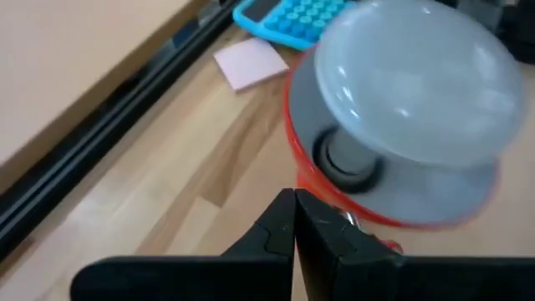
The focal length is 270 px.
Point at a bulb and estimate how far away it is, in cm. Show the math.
Position in the image: (419, 75)
Endpoints: (322, 34), (517, 131)
Apparent size = √((517 − 322)² + (131 − 34)²) = 218 px
Real size ≈ 9.0 cm
Depth = focal length × real size / apparent size = 270 × 9.0 / 218 = 11.1 cm
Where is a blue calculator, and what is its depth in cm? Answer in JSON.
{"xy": [288, 22], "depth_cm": 34.9}
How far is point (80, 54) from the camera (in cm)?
38.5
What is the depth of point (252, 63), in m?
0.351
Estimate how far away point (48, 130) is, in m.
0.322
